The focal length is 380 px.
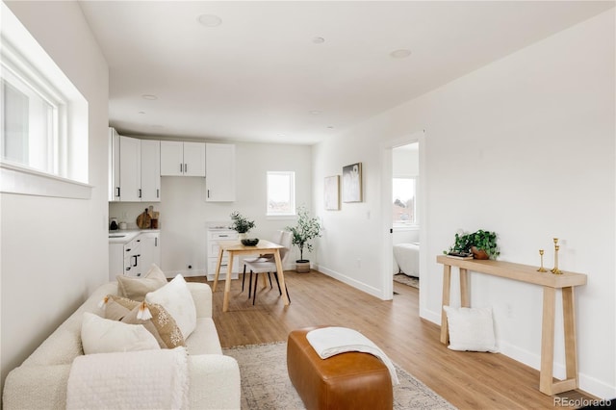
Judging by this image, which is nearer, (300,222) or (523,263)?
(523,263)

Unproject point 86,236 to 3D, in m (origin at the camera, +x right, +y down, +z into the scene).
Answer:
(-1.40, 0.20, 2.42)

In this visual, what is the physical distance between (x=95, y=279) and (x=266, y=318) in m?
1.99

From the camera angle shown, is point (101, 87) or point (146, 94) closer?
point (101, 87)

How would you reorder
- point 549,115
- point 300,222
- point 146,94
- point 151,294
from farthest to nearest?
point 300,222, point 146,94, point 549,115, point 151,294

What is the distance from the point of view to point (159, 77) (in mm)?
3627

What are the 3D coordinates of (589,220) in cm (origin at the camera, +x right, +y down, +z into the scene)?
(188, 11, 255)

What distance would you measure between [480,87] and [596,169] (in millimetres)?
1266

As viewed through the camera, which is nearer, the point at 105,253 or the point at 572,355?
the point at 572,355

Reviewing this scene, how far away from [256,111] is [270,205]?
2.85 metres

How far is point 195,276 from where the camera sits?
676cm

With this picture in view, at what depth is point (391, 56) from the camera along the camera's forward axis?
3.13 metres

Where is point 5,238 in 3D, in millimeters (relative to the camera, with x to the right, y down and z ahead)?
(-1038, 114, 1313)

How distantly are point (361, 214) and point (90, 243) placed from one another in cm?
386

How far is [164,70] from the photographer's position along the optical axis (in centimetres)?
345

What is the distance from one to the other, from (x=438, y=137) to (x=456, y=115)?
0.31 m

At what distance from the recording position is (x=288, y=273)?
22.9ft

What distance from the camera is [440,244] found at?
3938 millimetres

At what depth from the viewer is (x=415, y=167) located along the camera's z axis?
7.77m

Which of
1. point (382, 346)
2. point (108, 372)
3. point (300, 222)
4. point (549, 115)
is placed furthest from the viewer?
point (300, 222)

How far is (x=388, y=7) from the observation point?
7.74 feet

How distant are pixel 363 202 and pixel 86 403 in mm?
4678

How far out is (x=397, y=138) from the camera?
4.69 metres
